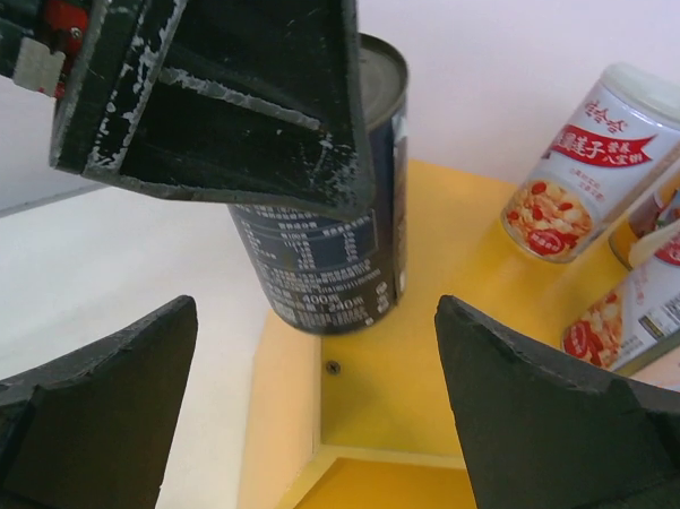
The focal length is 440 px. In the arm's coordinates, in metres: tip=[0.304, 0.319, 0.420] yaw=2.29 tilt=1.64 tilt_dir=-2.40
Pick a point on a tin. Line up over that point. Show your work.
Tin: at (628, 330)
Going straight down, the gripper lands: below the picture
Gap right in the picture ≈ 0.169 m
Gap up in the picture ≈ 0.032 m
Picture right, in the arm's axes = (cos(yaw), sin(yaw)) = (cos(2.29), sin(2.29)) = (-0.659, 0.752)
Picture up, in the arm's axes = (-sin(yaw), cos(yaw)) = (-0.752, -0.659)
Move = gap right × picture right + gap up × picture up = 0.169 × (-0.659, 0.752) + 0.032 × (-0.752, -0.659) = (-0.135, 0.106) m
Target = tip + move = (0.304, 0.319) + (-0.135, 0.106) = (0.169, 0.425) m
Distance to move = √((-0.135)² + 0.106²) = 0.172 m
Lined up to begin with (within 0.02 m)? 0.172 ≥ 0.02, so no
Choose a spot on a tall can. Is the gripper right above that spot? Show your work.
Tall can: at (618, 141)
Going straight down, the gripper lands: below the picture
Gap right in the picture ≈ 0.175 m
Gap up in the picture ≈ 0.131 m
Picture right, in the arm's axes = (cos(yaw), sin(yaw)) = (cos(2.29), sin(2.29)) = (-0.659, 0.752)
Picture up, in the arm's axes = (-sin(yaw), cos(yaw)) = (-0.752, -0.659)
Move = gap right × picture right + gap up × picture up = 0.175 × (-0.659, 0.752) + 0.131 × (-0.752, -0.659) = (-0.214, 0.045) m
Target = tip + move = (0.304, 0.319) + (-0.214, 0.045) = (0.090, 0.364) m
Distance to move = √((-0.214)² + 0.045²) = 0.219 m
Lined up (within 0.02 m)? 0.219 ≥ 0.02, so no
